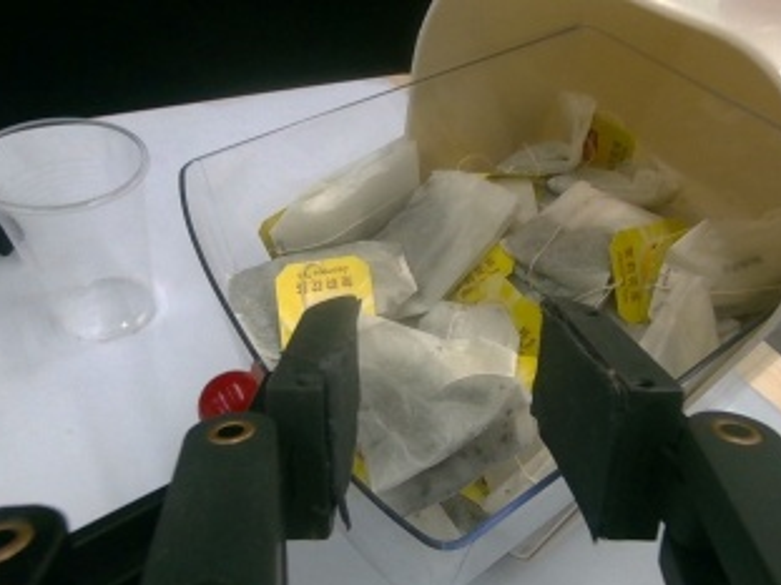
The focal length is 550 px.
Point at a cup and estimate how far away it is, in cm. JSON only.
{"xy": [53, 171], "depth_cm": 25.9}
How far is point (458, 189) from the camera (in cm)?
18.4
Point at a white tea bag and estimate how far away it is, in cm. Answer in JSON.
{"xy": [252, 295], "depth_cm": 16.6}
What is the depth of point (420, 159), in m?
0.191
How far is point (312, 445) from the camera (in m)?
0.074
